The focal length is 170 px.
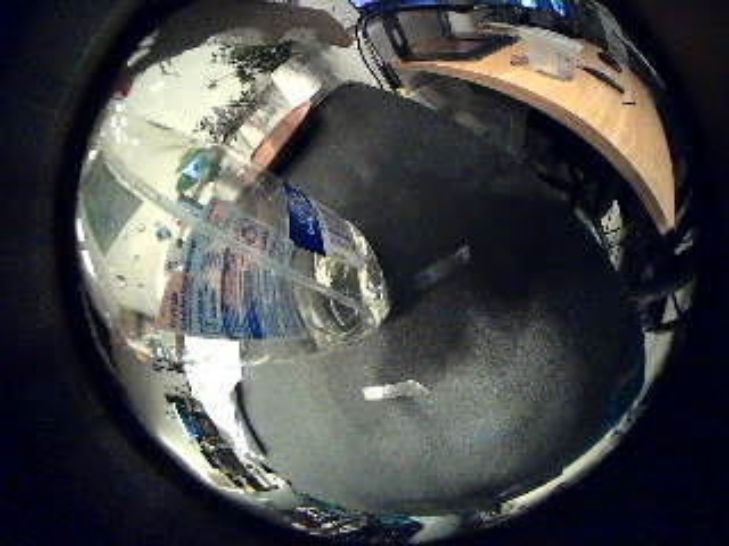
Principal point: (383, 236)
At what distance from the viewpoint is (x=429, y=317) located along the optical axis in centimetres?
10.3

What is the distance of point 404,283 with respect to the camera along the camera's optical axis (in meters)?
0.120

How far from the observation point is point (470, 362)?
0.081 metres

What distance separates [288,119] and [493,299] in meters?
0.556

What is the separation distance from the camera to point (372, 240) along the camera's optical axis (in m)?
0.147

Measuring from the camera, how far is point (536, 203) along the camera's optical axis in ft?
0.321

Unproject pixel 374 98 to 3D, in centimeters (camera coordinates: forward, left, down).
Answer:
(26.6, 2.3, -24.3)

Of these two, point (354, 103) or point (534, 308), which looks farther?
point (354, 103)

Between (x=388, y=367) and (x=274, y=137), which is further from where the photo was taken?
(x=274, y=137)

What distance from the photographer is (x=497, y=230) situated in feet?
0.344

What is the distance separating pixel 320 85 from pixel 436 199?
1.611 feet

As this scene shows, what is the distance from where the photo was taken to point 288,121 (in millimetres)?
363

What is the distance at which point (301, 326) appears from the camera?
1.99 inches

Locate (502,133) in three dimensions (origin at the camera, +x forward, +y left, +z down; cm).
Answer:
(34.5, -29.3, -24.9)

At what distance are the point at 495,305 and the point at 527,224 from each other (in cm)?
5.9

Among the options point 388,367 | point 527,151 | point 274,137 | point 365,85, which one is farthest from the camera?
point 527,151

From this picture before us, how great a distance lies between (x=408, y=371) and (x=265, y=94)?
71.4 centimetres

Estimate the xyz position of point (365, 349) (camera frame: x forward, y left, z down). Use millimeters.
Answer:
(111, 16, 89)

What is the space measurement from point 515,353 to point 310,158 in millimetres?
349

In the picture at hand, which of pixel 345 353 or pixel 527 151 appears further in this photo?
pixel 527 151

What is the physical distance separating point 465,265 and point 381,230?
0.073 metres

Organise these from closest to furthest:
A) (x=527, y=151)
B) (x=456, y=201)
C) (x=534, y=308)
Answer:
(x=534, y=308), (x=456, y=201), (x=527, y=151)

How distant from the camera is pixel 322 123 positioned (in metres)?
0.320
